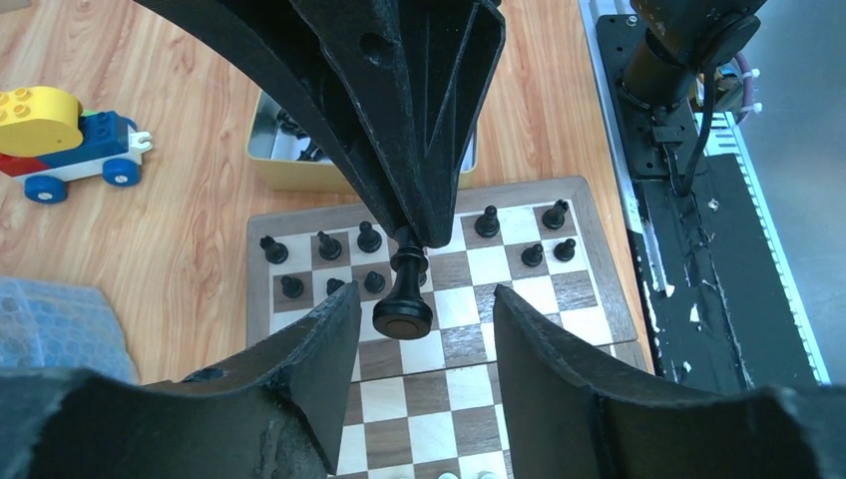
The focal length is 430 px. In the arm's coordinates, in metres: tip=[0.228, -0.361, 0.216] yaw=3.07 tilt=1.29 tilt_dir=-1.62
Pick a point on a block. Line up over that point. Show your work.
Block: at (39, 109)
Going straight down, the gripper lands at: (426, 294)
Offset right in the picture ≈ -0.300 m
Offset up in the picture ≈ 0.174 m
Picture right, in the arm's axes = (cos(yaw), sin(yaw)) = (cos(3.07), sin(3.07)) = (-0.997, 0.072)
Picture up, in the arm's axes = (-sin(yaw), cos(yaw)) = (-0.072, -0.997)
Move = offset right × picture right + offset up × picture up = -0.300 × (-0.997, 0.072) + 0.174 × (-0.072, -0.997) = (0.287, -0.195) m
Target = tip + move = (0.228, -0.361) + (0.287, -0.195) = (0.515, -0.556) m
Distance to move = √(0.287² + (-0.195)²) = 0.347 m
Lined up before the move (within 0.02 m)? 0.347 ≥ 0.02, so no
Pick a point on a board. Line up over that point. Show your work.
Board: at (424, 424)
Going straight down, the gripper lands at: (426, 294)
Offset right in the picture ≈ -0.009 m
Offset up in the picture ≈ -0.041 m
Picture right, in the arm's axes = (cos(yaw), sin(yaw)) = (cos(3.07), sin(3.07)) = (-0.997, 0.072)
Picture up, in the arm's axes = (-sin(yaw), cos(yaw)) = (-0.072, -0.997)
Move = offset right × picture right + offset up × picture up = -0.009 × (-0.997, 0.072) + (-0.041) × (-0.072, -0.997) = (0.012, 0.040) m
Target = tip + move = (0.228, -0.361) + (0.012, 0.040) = (0.240, -0.321) m
Distance to move = √(0.012² + 0.040²) = 0.042 m
Lined up before the move (within 0.02 m)? 0.042 ≥ 0.02, so no
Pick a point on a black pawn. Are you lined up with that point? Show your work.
Black pawn: at (274, 248)
Going straight down, the gripper lands at: (426, 294)
Offset right in the picture ≈ -0.125 m
Offset up in the picture ≈ 0.081 m
Picture right, in the arm's axes = (cos(yaw), sin(yaw)) = (cos(3.07), sin(3.07)) = (-0.997, 0.072)
Picture up, in the arm's axes = (-sin(yaw), cos(yaw)) = (-0.072, -0.997)
Move = offset right × picture right + offset up × picture up = -0.125 × (-0.997, 0.072) + 0.081 × (-0.072, -0.997) = (0.119, -0.090) m
Target = tip + move = (0.228, -0.361) + (0.119, -0.090) = (0.347, -0.451) m
Distance to move = √(0.119² + (-0.090)²) = 0.149 m
Lined up (within 0.02 m)? 0.149 ≥ 0.02, so no
